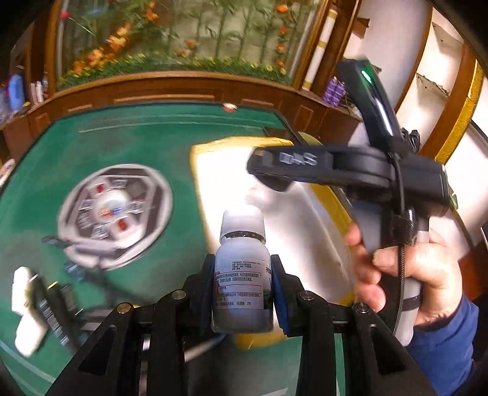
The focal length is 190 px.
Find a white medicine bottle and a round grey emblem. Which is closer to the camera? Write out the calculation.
White medicine bottle: pixel (241, 274), depth ≈ 9.1 cm
Round grey emblem: pixel (114, 210), depth ≈ 21.0 cm
Depths: 9.1 < 21.0
Closer to the camera: white medicine bottle
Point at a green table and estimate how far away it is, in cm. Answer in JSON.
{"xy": [137, 143], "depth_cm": 31.0}
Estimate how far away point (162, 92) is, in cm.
91.0
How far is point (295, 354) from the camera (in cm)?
14.9
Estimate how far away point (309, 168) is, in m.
0.097
